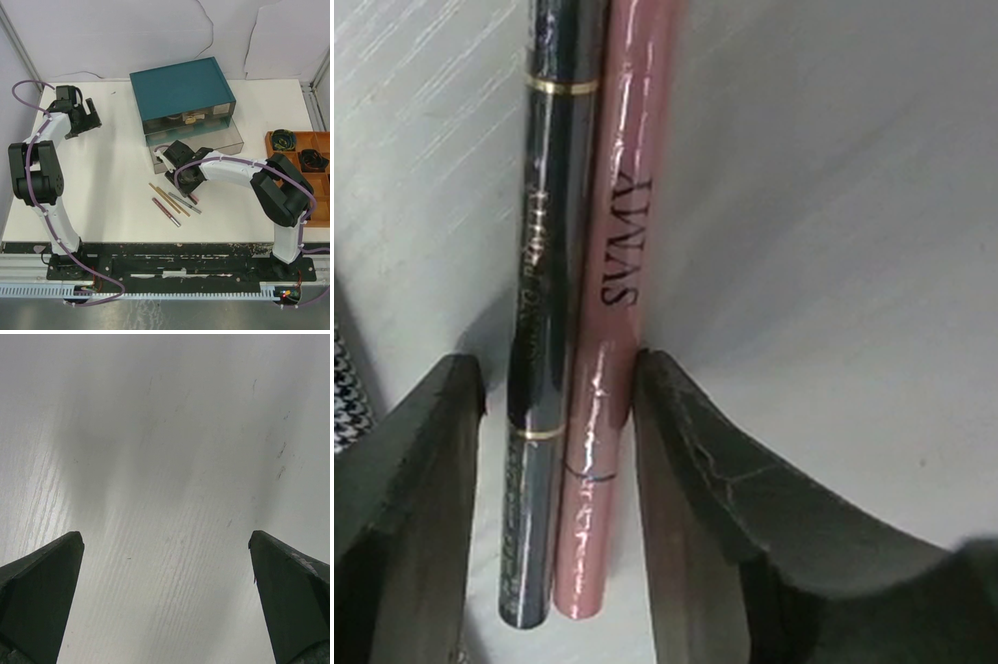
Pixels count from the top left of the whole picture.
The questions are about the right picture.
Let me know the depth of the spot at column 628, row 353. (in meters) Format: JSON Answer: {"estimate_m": 0.15}
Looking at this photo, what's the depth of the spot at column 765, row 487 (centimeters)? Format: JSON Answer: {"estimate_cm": 9}
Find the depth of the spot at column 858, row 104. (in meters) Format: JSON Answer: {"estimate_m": 0.13}
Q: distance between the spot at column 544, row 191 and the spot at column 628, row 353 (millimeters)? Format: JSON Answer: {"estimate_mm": 32}
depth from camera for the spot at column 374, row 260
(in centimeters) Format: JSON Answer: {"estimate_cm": 14}
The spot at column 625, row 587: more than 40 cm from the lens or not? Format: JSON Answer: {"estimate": false}
